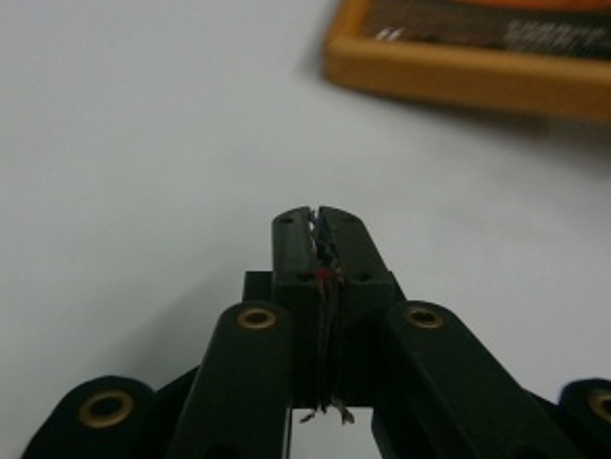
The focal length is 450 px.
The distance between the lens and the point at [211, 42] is 22.7 cm.
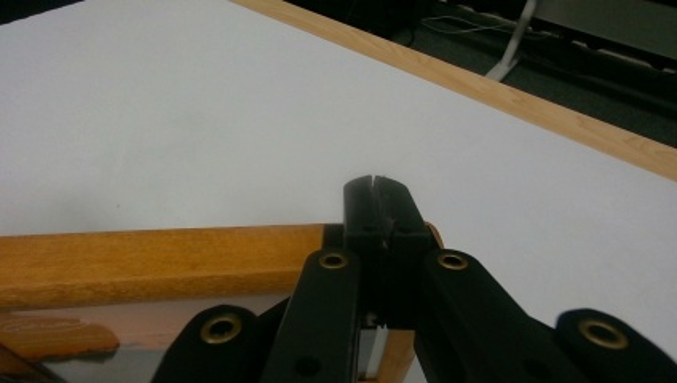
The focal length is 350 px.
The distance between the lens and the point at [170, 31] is 44.4 cm.
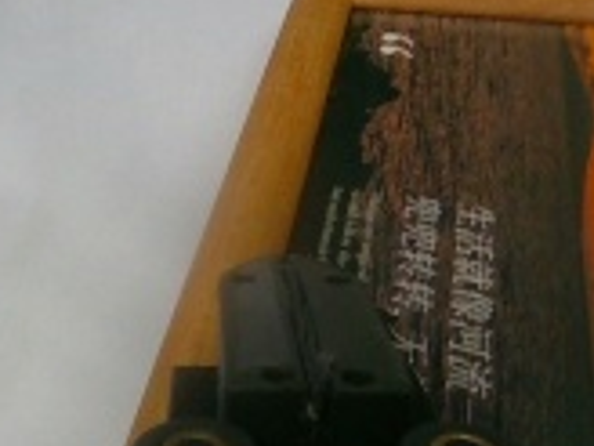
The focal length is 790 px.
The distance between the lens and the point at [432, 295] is 13.4 cm.
